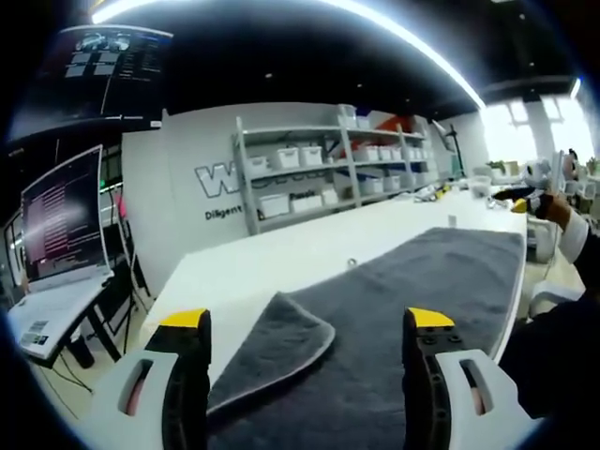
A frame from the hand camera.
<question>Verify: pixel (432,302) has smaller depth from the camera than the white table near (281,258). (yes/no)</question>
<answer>Yes</answer>
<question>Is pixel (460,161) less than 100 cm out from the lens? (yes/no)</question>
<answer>No</answer>
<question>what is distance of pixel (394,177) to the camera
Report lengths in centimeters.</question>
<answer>It's roughly 340.3 cm from the lens.</answer>
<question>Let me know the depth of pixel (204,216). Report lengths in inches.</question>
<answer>The camera is 99.3 in from pixel (204,216).</answer>
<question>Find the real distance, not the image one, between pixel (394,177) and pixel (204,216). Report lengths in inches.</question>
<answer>I'd say 129.3 in.</answer>
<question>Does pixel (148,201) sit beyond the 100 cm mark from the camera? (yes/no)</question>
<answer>Yes</answer>
